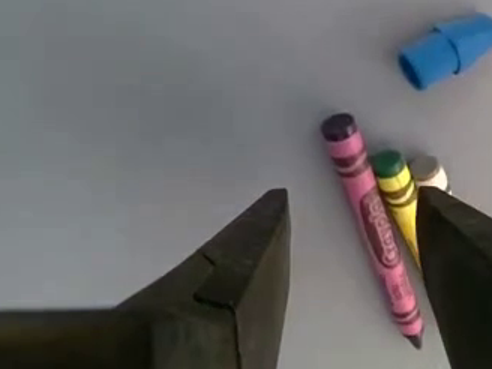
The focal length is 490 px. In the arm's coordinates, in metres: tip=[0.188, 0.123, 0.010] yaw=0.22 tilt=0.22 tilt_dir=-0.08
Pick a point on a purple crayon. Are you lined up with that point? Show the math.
Purple crayon: at (368, 222)
Going straight down, the gripper lands at: (331, 178)
Offset right in the picture ≈ 0.010 m
Offset up in the picture ≈ -0.012 m
Picture right, in the arm's axes = (cos(yaw), sin(yaw)) = (cos(0.22), sin(0.22)) = (0.976, 0.218)
Picture up, in the arm's axes = (-sin(yaw), cos(yaw)) = (-0.218, 0.976)
Move = offset right · picture right + offset up · picture up = 0.010 · (0.976, 0.218) + (-0.012) · (-0.218, 0.976) = (0.012, -0.010) m
Goal = tip + move = (0.188, 0.123) + (0.012, -0.010) = (0.200, 0.113) m
Distance to move = √(0.012² + (-0.010)²) = 0.016 m
Lined up (within 0.02 m)? 0.016 < 0.02, so yes
